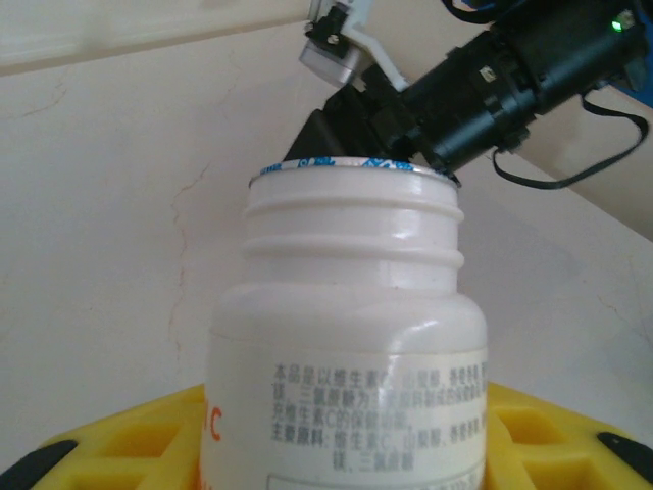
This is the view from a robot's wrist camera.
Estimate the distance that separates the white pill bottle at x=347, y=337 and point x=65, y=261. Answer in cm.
Roughly 32 cm

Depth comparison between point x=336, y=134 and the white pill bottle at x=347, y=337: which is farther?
Point x=336, y=134

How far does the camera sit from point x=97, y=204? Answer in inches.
Roughly 13 in

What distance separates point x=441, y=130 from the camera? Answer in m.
Roughly 0.21 m

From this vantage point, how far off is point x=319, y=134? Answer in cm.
Roughly 21 cm

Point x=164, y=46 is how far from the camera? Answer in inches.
Roughly 22 in

